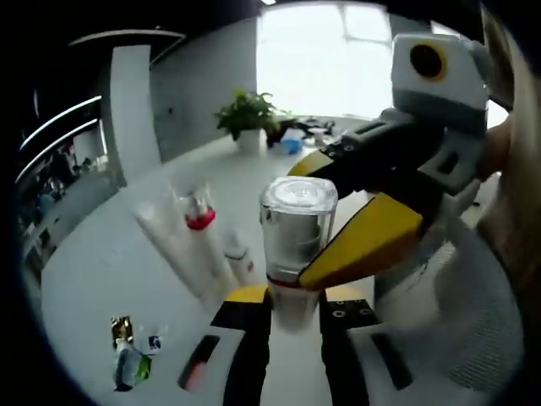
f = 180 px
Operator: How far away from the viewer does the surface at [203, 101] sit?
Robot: 2102 mm
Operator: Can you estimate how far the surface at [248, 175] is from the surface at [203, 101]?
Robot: 2349 mm
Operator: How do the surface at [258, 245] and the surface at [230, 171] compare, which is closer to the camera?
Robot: The surface at [258, 245]
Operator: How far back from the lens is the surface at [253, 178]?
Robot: 621 mm
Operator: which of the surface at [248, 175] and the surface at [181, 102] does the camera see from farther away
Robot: The surface at [181, 102]
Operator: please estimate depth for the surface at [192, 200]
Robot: 192 mm
